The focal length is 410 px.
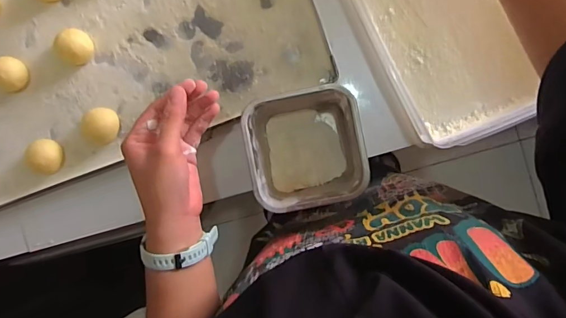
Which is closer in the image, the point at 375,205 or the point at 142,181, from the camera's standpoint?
the point at 142,181

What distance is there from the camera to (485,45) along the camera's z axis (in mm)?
459

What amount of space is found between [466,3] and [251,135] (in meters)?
0.294

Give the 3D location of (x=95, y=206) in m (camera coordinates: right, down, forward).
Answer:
(-0.242, 0.061, 0.543)

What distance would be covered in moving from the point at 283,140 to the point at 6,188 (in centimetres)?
36.0

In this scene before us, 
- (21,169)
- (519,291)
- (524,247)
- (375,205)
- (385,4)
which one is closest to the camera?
(519,291)

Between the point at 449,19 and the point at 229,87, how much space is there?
0.274 meters

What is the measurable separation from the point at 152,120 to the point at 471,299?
0.290 m

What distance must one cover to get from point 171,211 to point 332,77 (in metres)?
0.248

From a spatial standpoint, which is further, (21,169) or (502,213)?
(21,169)

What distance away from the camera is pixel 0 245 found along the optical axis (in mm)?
540

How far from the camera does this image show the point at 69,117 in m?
0.521

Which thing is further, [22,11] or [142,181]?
[22,11]

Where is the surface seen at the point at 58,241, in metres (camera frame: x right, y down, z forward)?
(-0.291, 0.107, 0.548)

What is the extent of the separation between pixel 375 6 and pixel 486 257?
12.92 inches

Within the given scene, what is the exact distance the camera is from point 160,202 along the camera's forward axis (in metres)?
0.351

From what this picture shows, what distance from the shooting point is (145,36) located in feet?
1.678

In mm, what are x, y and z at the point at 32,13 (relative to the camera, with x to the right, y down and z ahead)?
(-310, -182, 518)

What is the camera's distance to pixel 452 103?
46.9 centimetres

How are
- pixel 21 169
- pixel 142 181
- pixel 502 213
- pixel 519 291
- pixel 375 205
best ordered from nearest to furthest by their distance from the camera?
pixel 519 291 < pixel 502 213 < pixel 142 181 < pixel 375 205 < pixel 21 169

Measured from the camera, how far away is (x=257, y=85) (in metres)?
0.499

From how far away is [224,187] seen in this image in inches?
20.04

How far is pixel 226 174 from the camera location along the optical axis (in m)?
0.509
